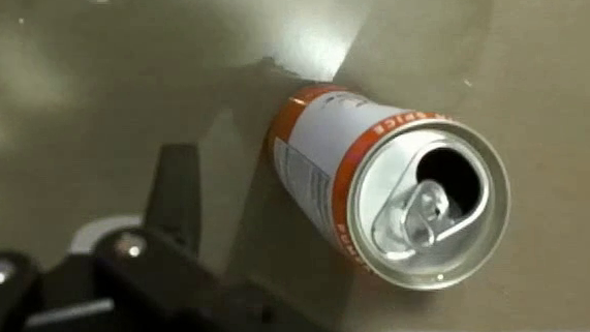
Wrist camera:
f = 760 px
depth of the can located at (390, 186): 0.238 meters.
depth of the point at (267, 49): 0.350 meters.
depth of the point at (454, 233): 0.245 meters.
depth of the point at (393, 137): 0.235 meters.
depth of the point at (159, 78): 0.342 meters.
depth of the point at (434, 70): 0.369 meters.
